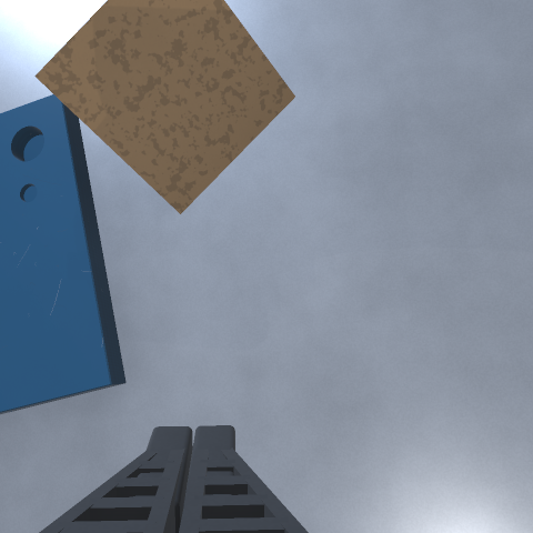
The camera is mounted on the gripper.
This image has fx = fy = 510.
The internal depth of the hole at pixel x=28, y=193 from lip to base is 0.3 centimetres.
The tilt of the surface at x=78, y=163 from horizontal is 89°.
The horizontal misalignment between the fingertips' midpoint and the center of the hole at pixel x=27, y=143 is 16.8 centimetres.
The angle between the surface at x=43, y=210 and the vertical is 90°.
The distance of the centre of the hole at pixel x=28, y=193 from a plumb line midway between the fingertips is 14.8 centimetres.
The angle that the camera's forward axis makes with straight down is 13°.
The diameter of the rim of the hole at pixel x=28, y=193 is 0.9 centimetres.
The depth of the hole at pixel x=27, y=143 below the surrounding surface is 1.0 centimetres.
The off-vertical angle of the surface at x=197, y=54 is 43°.
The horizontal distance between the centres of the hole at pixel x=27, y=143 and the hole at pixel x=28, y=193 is 2.6 centimetres.
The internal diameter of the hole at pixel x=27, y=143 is 1.8 centimetres.
